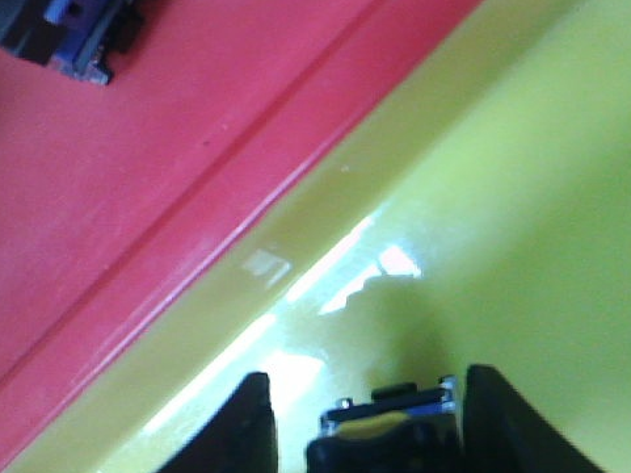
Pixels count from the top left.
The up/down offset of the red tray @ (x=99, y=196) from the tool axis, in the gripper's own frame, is 2.2 cm up.
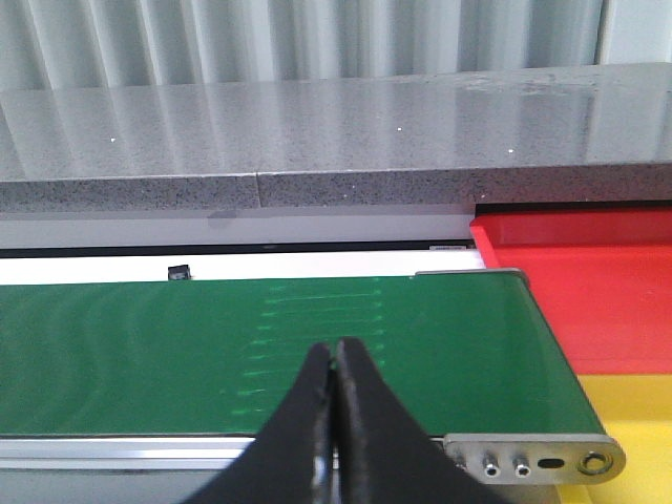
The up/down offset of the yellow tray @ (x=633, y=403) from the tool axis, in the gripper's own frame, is 14.0 cm down.
